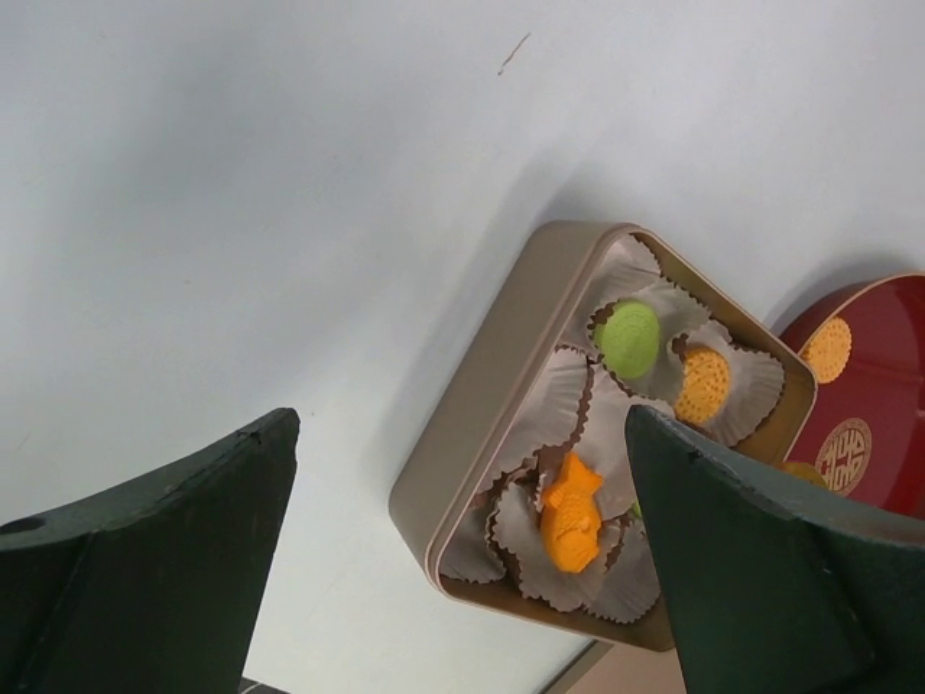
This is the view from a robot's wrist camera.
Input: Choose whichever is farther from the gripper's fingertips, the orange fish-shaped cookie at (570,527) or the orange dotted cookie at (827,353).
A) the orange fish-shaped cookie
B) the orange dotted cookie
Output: B
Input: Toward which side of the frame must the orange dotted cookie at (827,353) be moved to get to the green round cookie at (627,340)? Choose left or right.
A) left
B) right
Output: A
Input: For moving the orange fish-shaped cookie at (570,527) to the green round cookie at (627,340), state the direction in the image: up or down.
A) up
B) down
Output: A
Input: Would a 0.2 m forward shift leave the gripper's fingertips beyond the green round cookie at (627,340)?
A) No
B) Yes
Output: B
